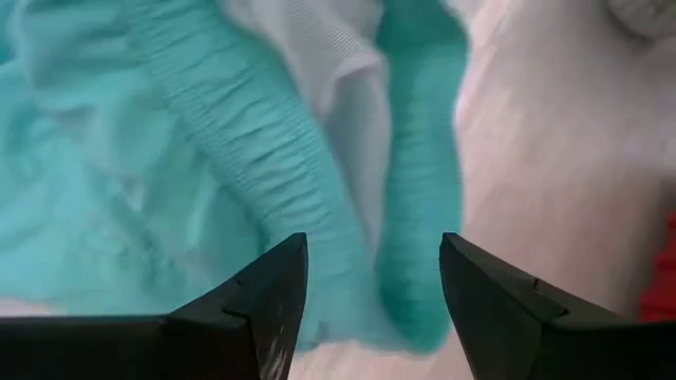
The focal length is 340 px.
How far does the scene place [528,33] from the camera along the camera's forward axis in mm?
289

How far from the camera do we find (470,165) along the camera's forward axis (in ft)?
0.843

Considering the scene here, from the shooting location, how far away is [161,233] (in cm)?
16.1

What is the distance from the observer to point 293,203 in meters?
0.163

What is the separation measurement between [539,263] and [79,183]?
29.4cm

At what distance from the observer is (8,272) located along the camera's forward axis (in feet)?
0.504

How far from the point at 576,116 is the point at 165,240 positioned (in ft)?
1.044

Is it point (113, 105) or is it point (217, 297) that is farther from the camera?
point (113, 105)

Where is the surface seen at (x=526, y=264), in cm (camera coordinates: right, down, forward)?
(13.7, 5.4, 25.1)

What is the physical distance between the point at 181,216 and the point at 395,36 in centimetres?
16.3

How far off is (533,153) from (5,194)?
33.0 centimetres

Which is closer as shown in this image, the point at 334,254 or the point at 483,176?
the point at 334,254

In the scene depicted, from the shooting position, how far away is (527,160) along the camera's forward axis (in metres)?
0.267

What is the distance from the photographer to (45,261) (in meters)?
0.157

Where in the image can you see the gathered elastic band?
[264, 168]

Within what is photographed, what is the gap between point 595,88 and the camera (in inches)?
11.59

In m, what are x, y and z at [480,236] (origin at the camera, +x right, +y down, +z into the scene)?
(0.101, 0.033, 0.248)

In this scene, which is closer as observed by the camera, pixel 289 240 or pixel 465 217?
pixel 289 240
